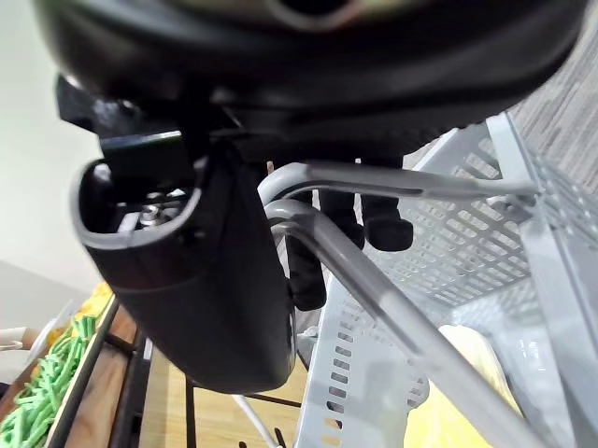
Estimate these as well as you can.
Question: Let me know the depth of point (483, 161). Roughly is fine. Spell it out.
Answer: twenty-two centimetres

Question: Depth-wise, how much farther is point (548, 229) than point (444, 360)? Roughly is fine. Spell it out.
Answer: seven centimetres

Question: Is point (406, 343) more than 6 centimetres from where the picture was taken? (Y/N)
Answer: Y

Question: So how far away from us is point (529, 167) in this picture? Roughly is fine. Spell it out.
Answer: sixteen centimetres

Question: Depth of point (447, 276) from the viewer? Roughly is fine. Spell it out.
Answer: thirty-one centimetres

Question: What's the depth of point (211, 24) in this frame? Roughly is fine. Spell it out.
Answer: four centimetres

